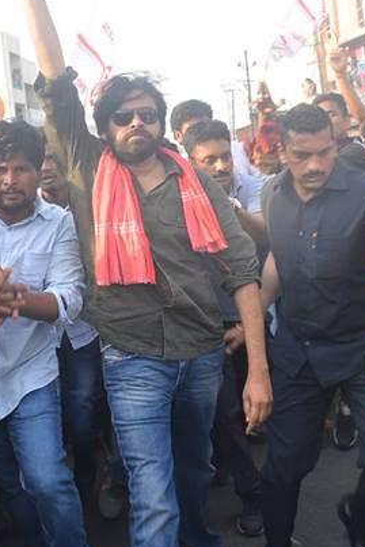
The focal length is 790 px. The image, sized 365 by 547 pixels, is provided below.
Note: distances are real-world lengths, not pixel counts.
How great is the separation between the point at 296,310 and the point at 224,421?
3.85ft

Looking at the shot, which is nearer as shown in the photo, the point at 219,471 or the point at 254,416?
the point at 254,416

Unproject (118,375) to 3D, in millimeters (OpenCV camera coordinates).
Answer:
(-228, 357, 2831)

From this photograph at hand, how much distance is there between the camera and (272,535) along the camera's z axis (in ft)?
11.3

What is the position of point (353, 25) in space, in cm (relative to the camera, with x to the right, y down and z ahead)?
(837, -1221, 3857)

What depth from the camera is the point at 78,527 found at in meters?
3.16

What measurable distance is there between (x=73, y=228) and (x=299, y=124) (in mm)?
1082

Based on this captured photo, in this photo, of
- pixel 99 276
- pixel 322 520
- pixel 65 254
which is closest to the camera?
pixel 99 276

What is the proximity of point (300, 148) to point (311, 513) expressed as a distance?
76.8 inches

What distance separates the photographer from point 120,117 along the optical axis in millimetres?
2938

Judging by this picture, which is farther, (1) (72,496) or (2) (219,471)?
(2) (219,471)

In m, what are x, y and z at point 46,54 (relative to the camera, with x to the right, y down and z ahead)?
(-0.52, -0.83, 2.95)

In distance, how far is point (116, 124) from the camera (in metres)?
2.95

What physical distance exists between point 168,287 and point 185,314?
0.12 metres

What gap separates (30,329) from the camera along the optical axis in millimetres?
3233

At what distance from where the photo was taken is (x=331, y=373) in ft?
10.7

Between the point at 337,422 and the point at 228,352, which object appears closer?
the point at 228,352

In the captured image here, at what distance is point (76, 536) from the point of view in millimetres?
3165

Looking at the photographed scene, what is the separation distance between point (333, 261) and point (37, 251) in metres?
1.25

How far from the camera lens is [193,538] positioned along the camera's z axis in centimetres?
341

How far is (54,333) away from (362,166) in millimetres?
3614

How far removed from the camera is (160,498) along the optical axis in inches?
106

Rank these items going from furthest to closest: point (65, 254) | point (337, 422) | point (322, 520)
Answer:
point (337, 422)
point (322, 520)
point (65, 254)
